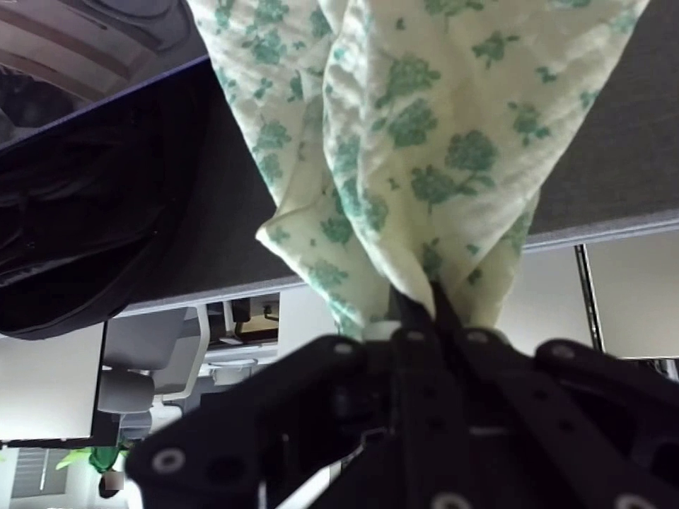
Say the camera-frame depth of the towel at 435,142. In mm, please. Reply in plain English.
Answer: 159 mm from the camera.
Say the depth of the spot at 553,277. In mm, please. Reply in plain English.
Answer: 752 mm from the camera.
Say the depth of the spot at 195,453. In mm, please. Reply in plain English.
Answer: 86 mm from the camera.
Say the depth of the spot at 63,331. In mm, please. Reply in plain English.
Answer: 594 mm from the camera.
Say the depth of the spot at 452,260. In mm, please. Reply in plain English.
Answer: 162 mm from the camera.
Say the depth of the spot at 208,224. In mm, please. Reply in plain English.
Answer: 655 mm from the camera.
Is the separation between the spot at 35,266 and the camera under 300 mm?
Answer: No.
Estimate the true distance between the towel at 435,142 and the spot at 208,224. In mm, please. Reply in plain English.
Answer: About 533 mm, straight-line.
